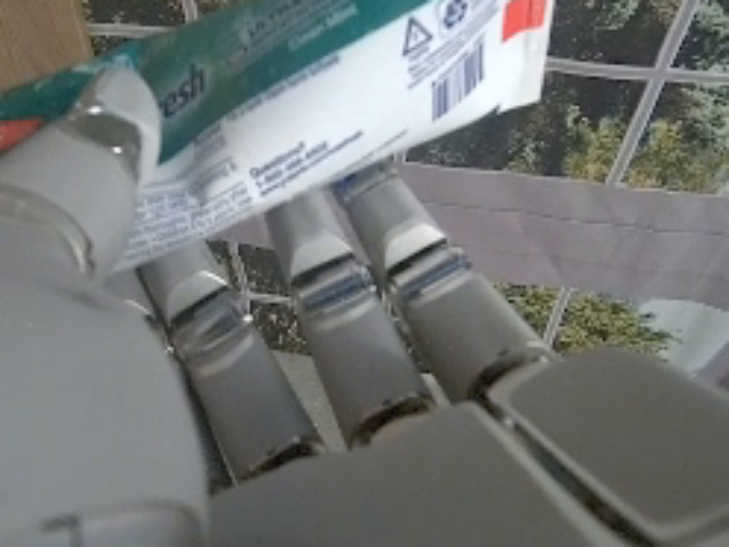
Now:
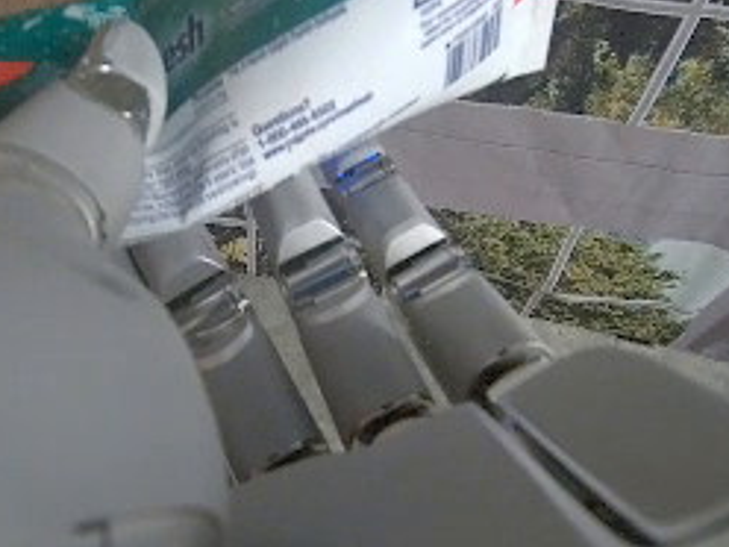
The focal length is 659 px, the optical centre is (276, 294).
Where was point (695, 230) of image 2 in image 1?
[684, 289]
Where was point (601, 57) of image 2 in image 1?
[573, 121]
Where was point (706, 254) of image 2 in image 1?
[699, 313]
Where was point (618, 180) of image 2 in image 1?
[603, 241]
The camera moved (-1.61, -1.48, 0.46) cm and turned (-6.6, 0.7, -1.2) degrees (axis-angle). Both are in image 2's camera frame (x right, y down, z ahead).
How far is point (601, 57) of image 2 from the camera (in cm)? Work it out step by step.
In image 1: (573, 121)
Lens distortion: small, but non-square pixels can throw off triangulation
Depth ≈ 54.6 cm
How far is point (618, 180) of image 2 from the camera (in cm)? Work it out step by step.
In image 1: (603, 241)
Lens distortion: small, but non-square pixels can throw off triangulation
Depth ≈ 65.1 cm
